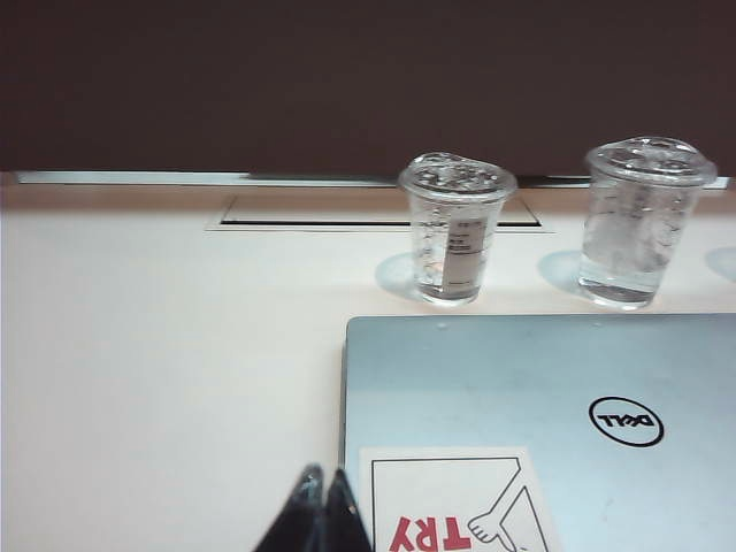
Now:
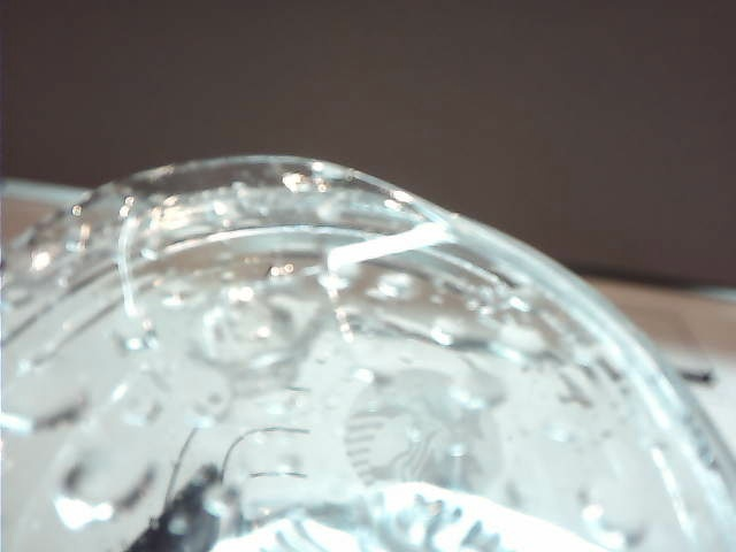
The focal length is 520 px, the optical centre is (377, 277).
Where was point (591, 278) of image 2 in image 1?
hidden
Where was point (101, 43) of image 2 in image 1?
[101, 44]
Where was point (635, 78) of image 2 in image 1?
[469, 28]
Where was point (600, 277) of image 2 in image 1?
hidden
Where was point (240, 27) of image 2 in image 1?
[200, 22]
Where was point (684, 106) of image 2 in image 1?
[505, 43]
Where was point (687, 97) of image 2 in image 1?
[505, 36]
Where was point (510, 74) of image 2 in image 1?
[387, 34]
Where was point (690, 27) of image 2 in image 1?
out of view
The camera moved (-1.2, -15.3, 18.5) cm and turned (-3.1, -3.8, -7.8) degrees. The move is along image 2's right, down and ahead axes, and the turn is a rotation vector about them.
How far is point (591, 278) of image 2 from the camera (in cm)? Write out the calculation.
In image 1: hidden, so can't triangulate
Depth by eye ≈ 53.3 cm
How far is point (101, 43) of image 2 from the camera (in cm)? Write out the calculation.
In image 1: (101, 44)
Lens distortion: small
Corrected for the turn = (101, 44) rotated by (3.1, 3.8, 7.8) degrees = (172, -16)
Parallax in x = 172 − 101 = 71 px
Pixels from centre = 172 − 377 = -205 px
Depth = (focal length × move right − pixels from centre × move ahead) ÷ parallax = (520 × (-1.2) − (-205) × 18.5) ÷ 71 = (-624 − (-3792.5)) ÷ 71 = 3168.5 ÷ 71 = 44.6 cm
